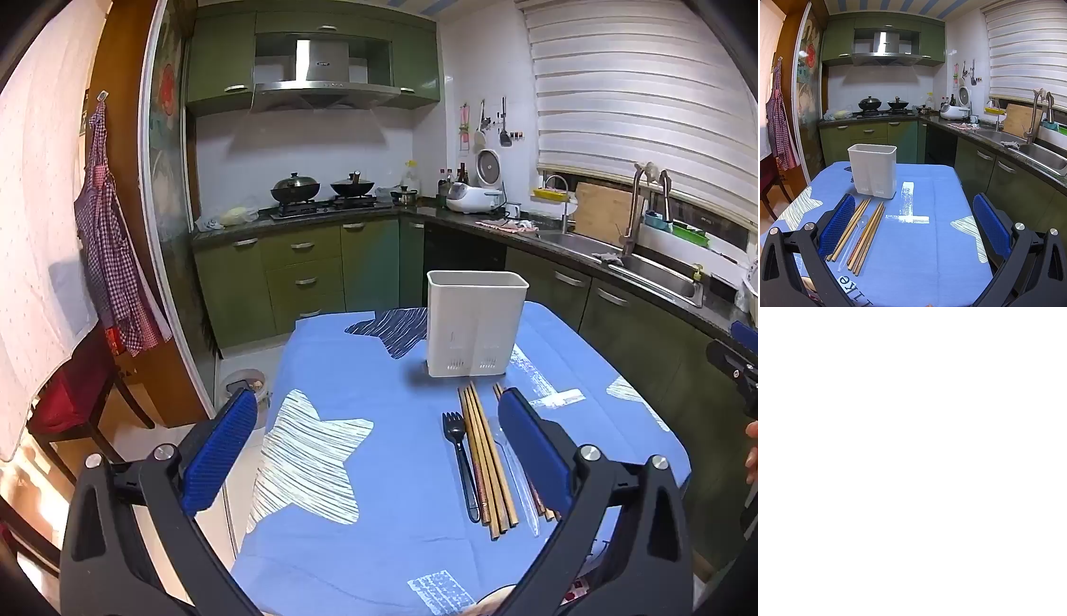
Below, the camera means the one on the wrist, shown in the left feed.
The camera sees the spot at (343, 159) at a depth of 2016 mm.
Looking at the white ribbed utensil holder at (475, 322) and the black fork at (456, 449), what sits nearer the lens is the black fork.
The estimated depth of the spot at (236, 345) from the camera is 1696 mm.
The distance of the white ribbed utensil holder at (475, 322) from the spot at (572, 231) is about 1219 mm.
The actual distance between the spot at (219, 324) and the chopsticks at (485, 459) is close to 1681 mm.
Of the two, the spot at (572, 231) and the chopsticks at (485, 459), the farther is the spot at (572, 231).
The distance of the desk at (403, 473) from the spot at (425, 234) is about 1461 mm.
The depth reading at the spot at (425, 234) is 1596 mm.
